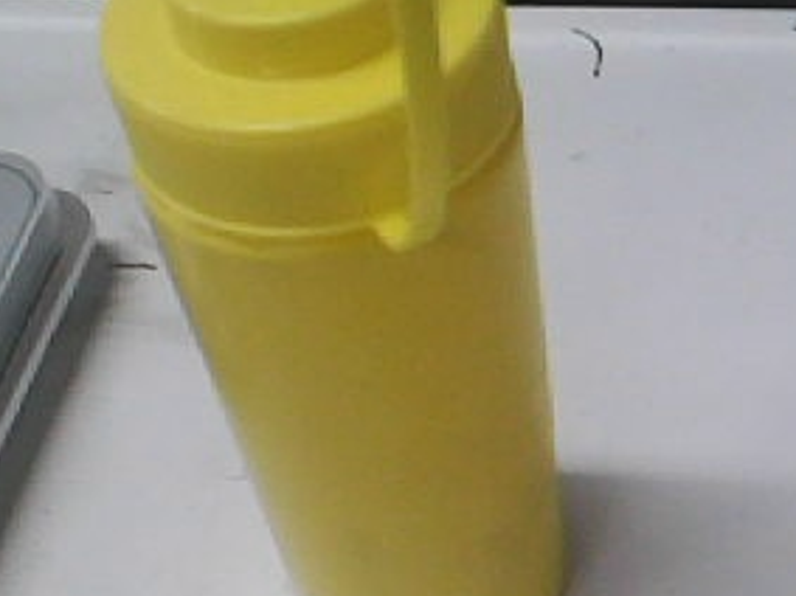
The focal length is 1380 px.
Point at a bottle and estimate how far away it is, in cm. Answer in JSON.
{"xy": [310, 54], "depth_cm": 18.9}
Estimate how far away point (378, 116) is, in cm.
18.8
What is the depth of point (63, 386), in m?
0.37
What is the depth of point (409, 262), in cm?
20.5
